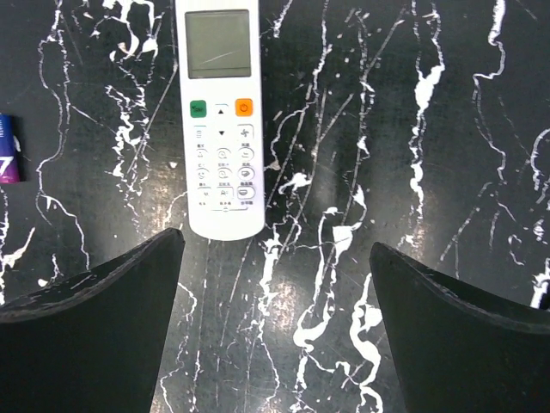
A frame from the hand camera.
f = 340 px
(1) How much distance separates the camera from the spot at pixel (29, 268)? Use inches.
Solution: 9.1in.
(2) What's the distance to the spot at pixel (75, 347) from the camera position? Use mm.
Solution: The depth is 73mm.
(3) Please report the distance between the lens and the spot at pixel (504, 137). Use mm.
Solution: The spot at pixel (504, 137) sits about 216mm away.
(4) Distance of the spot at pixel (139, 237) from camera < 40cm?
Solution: yes
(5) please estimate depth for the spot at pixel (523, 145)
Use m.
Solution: Estimated at 0.217m.
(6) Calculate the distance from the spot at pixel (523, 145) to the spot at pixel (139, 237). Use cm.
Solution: Just about 26.2cm.
